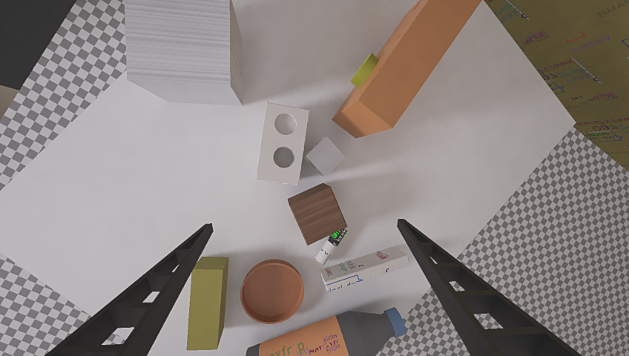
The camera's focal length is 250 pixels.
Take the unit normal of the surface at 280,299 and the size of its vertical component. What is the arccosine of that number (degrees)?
0
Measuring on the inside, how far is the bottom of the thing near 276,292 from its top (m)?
0.011
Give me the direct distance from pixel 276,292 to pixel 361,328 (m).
0.106
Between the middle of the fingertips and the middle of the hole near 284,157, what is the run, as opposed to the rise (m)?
0.041
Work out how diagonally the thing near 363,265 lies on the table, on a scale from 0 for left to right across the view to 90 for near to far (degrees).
14
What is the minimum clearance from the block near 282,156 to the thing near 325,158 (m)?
0.006
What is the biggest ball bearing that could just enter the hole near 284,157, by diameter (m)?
0.020
